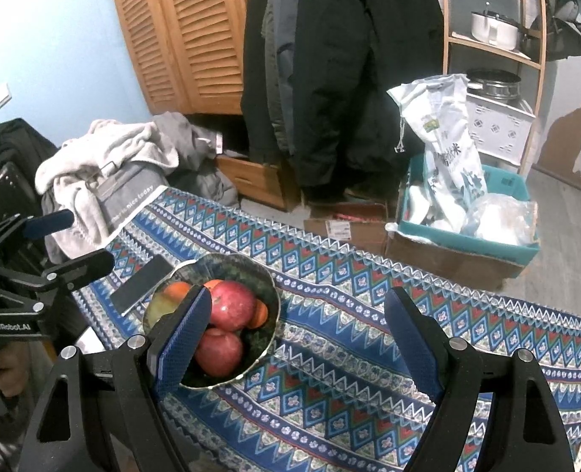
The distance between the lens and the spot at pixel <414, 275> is 387 mm.
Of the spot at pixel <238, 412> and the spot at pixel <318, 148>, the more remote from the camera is the spot at pixel <318, 148>.
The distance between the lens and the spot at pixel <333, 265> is 438 mm.
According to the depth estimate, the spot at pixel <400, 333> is 94 mm from the camera.
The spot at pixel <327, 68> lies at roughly 459 mm from the camera.
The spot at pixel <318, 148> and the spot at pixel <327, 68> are 200 mm apart.
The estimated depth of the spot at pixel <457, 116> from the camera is 472 mm.
